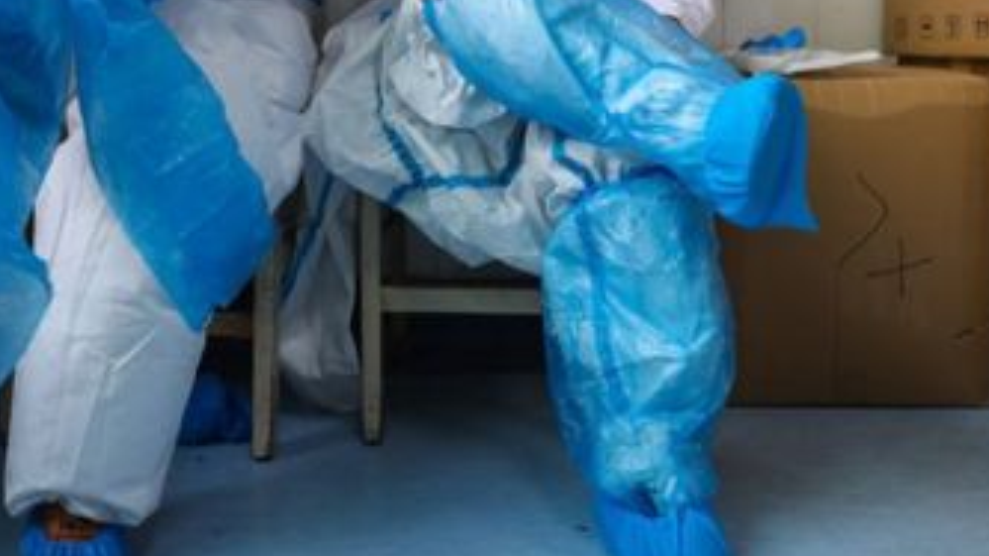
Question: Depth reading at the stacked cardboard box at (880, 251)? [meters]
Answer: 2.13 metres.

